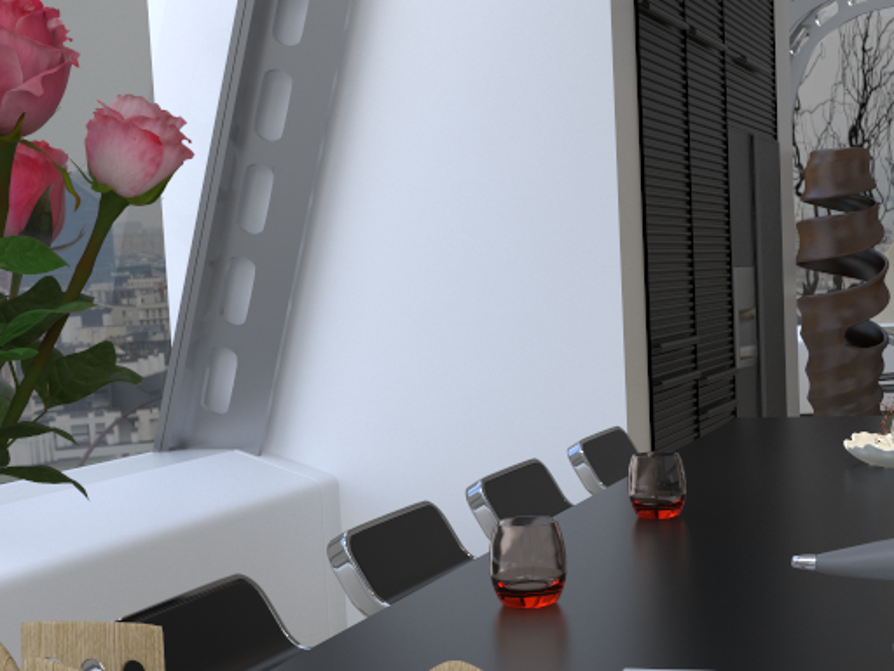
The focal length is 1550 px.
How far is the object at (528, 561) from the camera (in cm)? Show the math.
Edges: (528, 516), (528, 607)
Real size ≈ 11.5 cm
Apparent size = 607 − 516 = 91 px
Distance = focal length × real size ÷ apparent size = 1550 × 11.5 ÷ 91 = 195.9 cm
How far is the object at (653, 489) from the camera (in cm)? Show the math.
Edges: (656, 451), (656, 519)
Real size ≈ 11.3 cm
Apparent size = 519 − 451 = 68 px
Distance = focal length × real size ÷ apparent size = 1550 × 11.3 ÷ 68 = 257.6 cm
